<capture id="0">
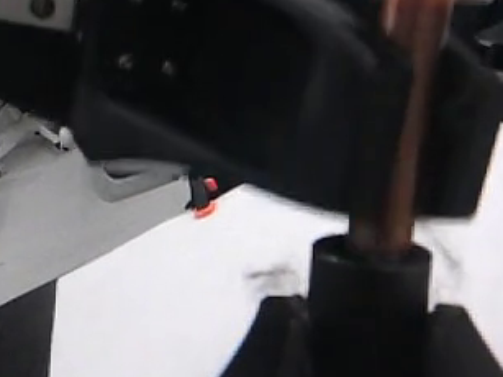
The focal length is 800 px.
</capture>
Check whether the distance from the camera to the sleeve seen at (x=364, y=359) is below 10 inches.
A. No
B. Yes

B.

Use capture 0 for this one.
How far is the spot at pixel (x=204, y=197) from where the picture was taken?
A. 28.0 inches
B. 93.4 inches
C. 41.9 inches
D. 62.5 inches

A.

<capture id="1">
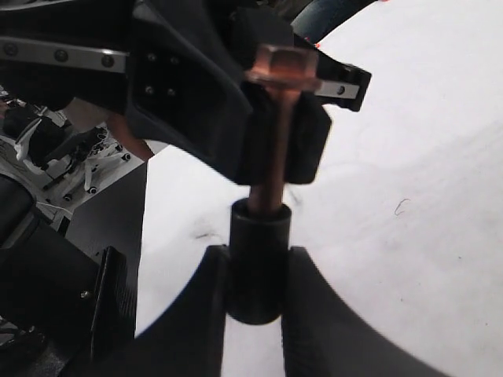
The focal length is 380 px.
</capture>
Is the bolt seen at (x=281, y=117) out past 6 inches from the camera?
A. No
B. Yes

A.

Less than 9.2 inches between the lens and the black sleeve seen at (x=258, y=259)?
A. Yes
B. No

A.

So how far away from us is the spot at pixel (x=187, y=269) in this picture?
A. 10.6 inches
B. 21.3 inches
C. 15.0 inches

C.

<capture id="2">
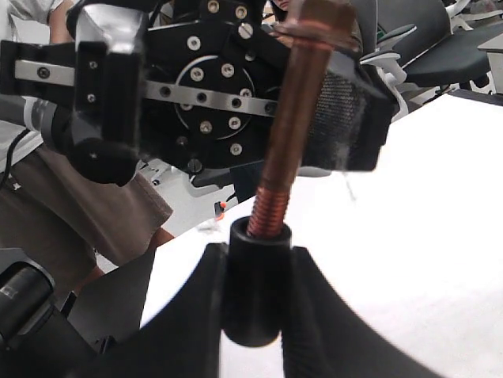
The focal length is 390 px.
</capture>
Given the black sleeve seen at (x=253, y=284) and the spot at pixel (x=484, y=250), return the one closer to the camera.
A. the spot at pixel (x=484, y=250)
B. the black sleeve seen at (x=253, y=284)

B.

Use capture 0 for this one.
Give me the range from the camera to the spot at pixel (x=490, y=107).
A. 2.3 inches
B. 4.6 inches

B.

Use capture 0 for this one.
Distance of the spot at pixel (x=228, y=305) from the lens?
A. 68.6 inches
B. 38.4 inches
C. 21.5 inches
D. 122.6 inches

C.

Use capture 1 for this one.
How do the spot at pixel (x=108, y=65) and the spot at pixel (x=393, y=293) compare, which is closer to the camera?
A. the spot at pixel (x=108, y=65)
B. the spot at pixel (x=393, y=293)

A.

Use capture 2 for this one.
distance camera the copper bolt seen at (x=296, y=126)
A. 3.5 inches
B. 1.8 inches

A.

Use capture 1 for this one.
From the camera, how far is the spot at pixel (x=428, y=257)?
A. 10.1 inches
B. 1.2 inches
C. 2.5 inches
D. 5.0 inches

A.

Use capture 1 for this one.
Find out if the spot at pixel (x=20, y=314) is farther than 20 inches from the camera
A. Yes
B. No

B.

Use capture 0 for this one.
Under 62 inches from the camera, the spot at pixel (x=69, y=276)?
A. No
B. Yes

B.

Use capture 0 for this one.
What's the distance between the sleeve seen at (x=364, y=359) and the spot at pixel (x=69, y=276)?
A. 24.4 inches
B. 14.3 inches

A.

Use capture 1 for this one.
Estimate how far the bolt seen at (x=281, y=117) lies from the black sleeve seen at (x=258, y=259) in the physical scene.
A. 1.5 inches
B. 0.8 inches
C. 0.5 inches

A.

